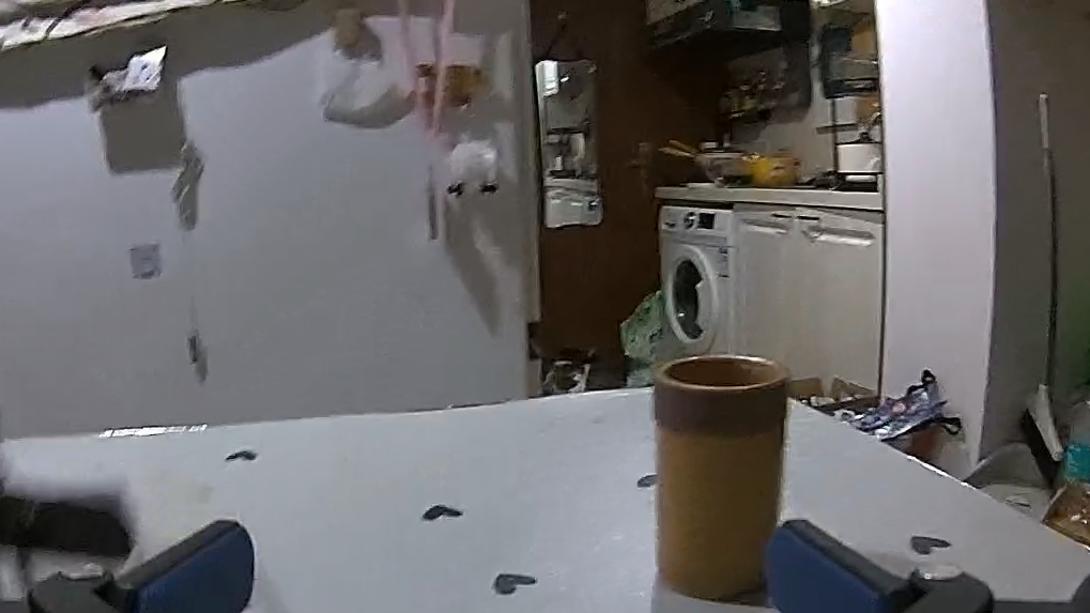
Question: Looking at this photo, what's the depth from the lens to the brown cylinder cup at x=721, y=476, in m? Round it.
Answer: 0.39 meters.

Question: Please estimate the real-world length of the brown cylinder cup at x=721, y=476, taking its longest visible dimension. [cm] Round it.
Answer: 14 centimeters.

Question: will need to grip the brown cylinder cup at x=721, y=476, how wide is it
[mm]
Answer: 68 millimeters.

